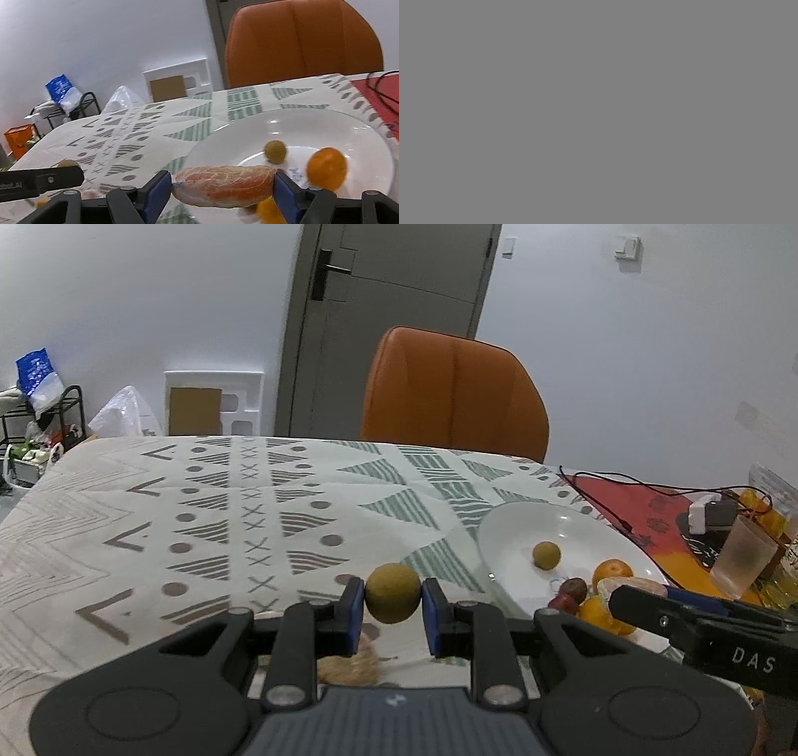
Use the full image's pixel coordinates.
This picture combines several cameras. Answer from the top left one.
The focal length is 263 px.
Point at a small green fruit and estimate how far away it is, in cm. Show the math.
Pixel: (274, 151)
Edge pixels: (263, 149), (286, 154)
Span in pixels = √((286 − 263)² + (154 − 149)²) = 24 px
Physical span ≈ 2.6 cm
Distance from the camera = focal length × physical span ÷ span in pixels = 263 × 2.6 ÷ 24 = 28.5 cm
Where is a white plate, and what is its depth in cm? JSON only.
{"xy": [349, 131], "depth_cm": 26.4}
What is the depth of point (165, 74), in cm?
173.5
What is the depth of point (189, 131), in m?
0.397
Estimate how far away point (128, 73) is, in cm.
178.2
